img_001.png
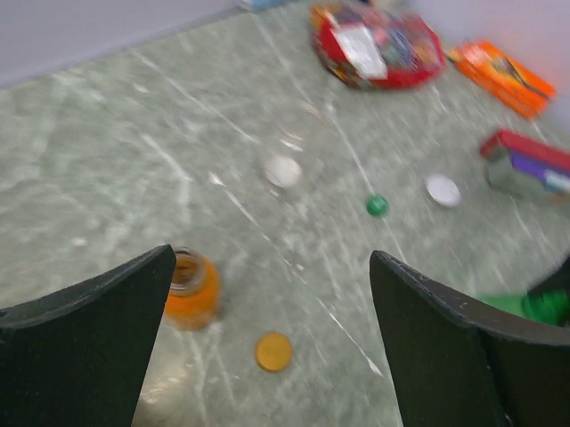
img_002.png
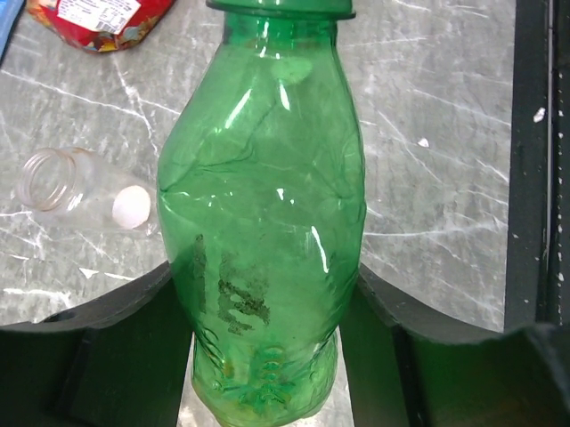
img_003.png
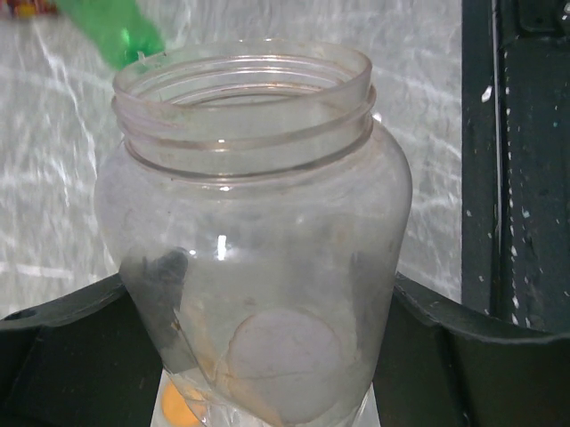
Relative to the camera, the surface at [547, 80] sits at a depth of 29.9 centimetres.
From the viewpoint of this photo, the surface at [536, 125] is 29.0 centimetres away.
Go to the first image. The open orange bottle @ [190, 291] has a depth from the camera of 29.7 centimetres.
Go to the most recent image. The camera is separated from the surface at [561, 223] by 26.6 centimetres.
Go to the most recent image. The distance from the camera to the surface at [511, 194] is 27.8 centimetres.
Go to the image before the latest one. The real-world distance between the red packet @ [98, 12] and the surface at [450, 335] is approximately 50.9 centimetres.
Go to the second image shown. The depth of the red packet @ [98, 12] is 41.5 centimetres.
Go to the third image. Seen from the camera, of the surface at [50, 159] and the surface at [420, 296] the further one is the surface at [50, 159].
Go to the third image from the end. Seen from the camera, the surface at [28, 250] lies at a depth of 38.4 centimetres.
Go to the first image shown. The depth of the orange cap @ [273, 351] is 37.1 centimetres.
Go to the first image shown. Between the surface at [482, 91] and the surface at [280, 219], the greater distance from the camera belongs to the surface at [482, 91].
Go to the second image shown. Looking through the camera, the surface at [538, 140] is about 30.6 centimetres away.
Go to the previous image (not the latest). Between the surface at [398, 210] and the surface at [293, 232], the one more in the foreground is the surface at [293, 232].
